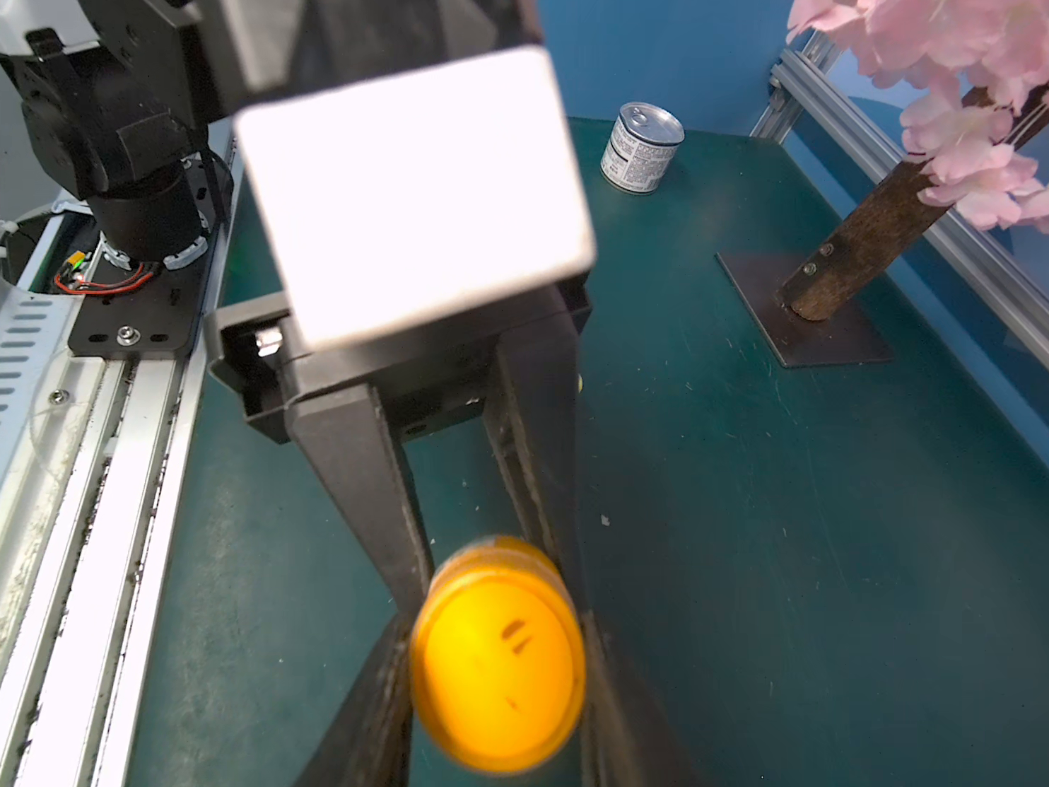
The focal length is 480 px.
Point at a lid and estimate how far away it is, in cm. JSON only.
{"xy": [649, 123], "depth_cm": 53.8}
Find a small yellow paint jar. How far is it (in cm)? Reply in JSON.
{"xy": [498, 656], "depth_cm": 8.5}
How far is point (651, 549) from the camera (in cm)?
32.2
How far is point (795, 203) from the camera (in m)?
0.639
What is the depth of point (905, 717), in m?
0.296
